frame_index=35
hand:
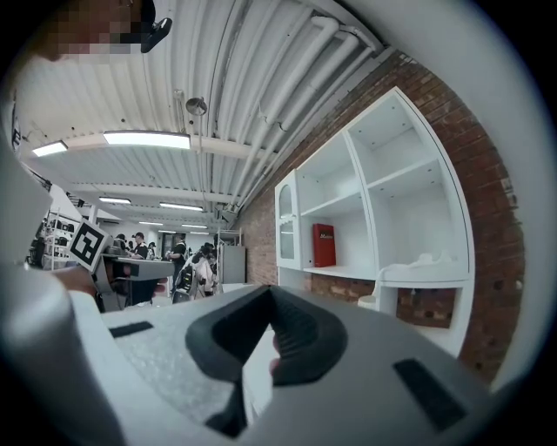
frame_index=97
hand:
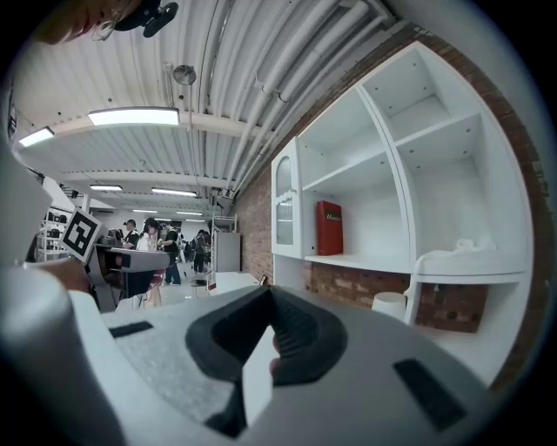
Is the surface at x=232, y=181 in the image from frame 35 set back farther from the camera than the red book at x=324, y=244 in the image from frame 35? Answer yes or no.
yes
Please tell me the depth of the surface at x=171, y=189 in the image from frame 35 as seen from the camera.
It's about 2.77 m away.
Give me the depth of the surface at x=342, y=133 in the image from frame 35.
About 0.51 m.
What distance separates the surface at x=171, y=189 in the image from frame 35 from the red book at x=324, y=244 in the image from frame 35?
Just about 3.69 m.
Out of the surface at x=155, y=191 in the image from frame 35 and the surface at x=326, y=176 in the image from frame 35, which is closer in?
Should be the surface at x=326, y=176 in the image from frame 35.
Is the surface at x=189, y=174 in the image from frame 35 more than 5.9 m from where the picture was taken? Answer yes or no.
no
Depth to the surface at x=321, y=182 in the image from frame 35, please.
0.93 m from the camera.
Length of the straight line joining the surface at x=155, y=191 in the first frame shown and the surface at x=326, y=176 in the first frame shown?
roughly 3.78 m
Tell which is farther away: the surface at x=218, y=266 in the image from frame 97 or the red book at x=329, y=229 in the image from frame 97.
Farther: the surface at x=218, y=266 in the image from frame 97
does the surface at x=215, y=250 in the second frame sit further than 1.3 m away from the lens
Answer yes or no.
yes
